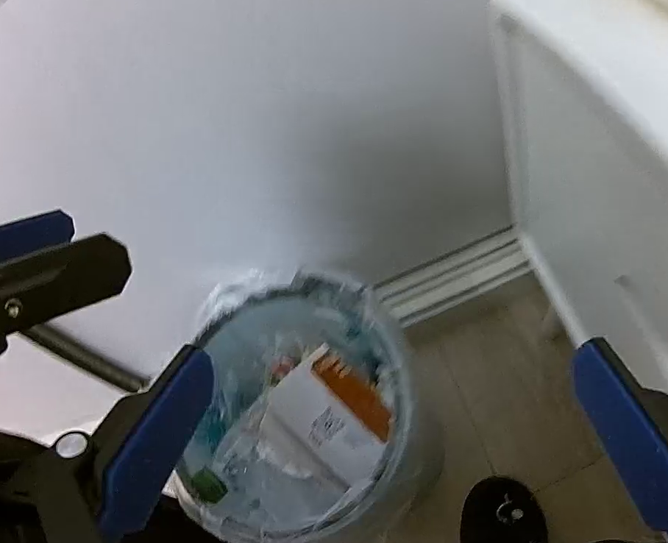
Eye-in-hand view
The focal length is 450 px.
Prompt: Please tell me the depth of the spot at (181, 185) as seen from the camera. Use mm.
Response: 422 mm

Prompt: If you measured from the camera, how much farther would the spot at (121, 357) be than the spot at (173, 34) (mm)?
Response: 328 mm

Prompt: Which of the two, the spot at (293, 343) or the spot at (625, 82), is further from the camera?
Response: The spot at (293, 343)

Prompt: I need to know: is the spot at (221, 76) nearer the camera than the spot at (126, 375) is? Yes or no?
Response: Yes

